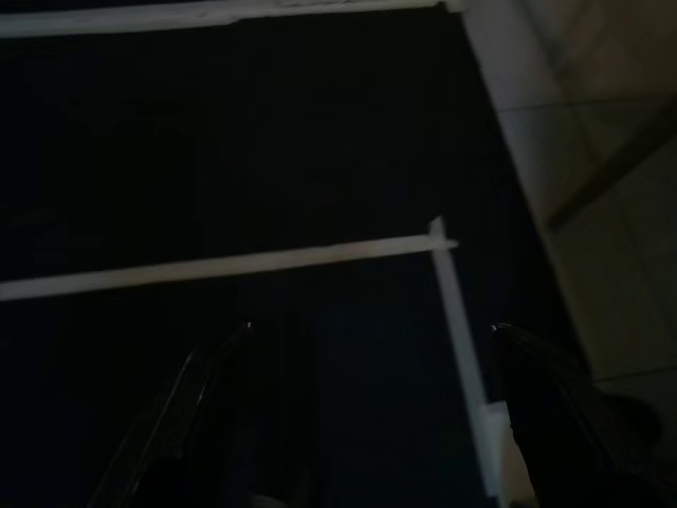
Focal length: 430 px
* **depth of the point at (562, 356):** 88 mm.
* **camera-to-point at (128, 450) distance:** 67 mm.
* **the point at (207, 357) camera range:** 86 mm.
